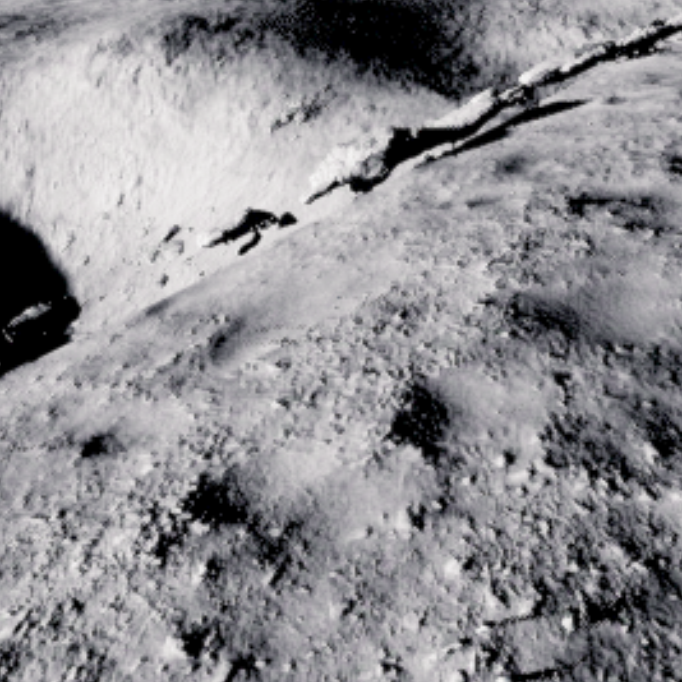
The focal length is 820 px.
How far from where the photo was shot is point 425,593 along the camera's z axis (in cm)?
326

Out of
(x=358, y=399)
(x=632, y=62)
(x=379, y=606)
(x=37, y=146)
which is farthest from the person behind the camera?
(x=37, y=146)

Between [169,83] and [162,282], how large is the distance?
22.7 metres

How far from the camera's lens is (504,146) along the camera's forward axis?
9.92 meters

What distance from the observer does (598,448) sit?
12.2ft

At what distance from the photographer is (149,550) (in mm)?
3999

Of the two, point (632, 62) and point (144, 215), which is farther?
point (144, 215)

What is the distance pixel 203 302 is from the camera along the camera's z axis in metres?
7.41

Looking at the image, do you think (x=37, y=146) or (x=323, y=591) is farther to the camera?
(x=37, y=146)

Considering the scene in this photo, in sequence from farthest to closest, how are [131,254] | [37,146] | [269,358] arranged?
[37,146] → [131,254] → [269,358]

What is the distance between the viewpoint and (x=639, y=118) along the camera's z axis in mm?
9081

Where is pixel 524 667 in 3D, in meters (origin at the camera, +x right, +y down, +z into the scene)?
(0.63, 1.07, 2.85)

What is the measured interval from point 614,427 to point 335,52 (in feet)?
237

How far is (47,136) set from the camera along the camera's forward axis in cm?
7193

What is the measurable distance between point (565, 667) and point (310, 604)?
1.02 metres

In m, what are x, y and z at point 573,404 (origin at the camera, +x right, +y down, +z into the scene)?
(1.17, 0.32, 4.06)

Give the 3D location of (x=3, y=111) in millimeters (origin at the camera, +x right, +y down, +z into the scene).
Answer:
(-28083, -20104, 74388)

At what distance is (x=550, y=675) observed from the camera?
9.19 feet

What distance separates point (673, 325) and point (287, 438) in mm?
2225

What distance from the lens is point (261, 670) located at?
317cm

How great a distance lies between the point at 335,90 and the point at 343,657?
217 feet

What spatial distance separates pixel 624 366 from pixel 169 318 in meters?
4.22

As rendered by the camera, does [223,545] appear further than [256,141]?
No
